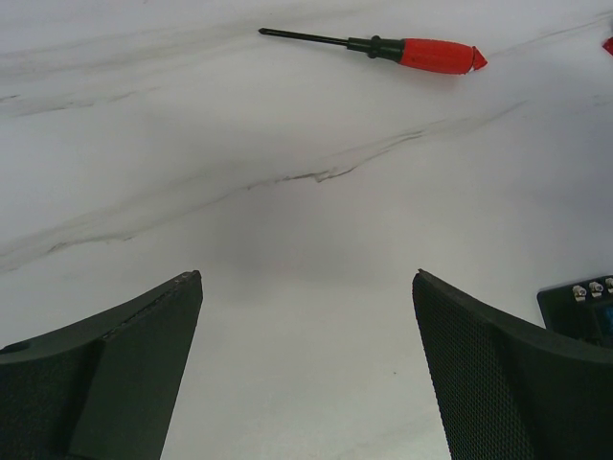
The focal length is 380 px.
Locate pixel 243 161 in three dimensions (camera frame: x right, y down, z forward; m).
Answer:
(-0.043, -0.049, 0.260)

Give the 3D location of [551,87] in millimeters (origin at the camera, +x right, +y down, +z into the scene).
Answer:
(210, -123, 318)

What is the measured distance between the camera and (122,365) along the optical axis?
9.0 cm

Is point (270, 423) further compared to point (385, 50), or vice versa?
point (385, 50)

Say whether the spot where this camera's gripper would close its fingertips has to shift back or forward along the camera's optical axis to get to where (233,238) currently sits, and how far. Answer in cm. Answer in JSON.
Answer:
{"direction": "forward", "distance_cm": 9.8}

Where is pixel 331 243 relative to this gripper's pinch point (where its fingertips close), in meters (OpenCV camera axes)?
(0.024, -0.010, 0.107)

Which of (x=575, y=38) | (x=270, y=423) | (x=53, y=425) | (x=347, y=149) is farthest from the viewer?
(x=575, y=38)

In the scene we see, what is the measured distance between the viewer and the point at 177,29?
0.274 meters

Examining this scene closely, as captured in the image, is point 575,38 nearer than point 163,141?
No

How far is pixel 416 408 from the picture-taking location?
0.242 meters

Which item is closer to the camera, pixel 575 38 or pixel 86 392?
pixel 86 392

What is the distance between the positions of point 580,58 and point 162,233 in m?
0.382

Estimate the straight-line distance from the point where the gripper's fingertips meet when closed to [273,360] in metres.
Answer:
0.107

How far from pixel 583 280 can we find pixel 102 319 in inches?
12.74

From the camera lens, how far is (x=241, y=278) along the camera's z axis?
24.3 cm

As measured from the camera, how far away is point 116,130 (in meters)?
0.251

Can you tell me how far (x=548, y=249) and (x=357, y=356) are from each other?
0.170 metres

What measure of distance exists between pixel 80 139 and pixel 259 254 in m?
0.140

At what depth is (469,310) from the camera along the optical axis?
0.323 ft

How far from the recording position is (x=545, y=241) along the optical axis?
0.285 metres

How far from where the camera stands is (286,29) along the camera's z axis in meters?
0.288

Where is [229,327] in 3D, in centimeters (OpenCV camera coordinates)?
(-4.8, 6.0, 23.5)

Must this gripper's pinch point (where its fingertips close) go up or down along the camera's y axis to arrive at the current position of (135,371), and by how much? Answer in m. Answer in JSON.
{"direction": "down", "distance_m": 0.019}

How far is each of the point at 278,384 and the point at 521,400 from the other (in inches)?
7.14

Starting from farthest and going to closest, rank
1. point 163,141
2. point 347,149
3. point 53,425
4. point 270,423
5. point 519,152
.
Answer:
point 519,152, point 347,149, point 163,141, point 270,423, point 53,425

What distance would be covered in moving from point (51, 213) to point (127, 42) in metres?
0.132

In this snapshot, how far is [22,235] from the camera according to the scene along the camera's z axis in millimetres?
228
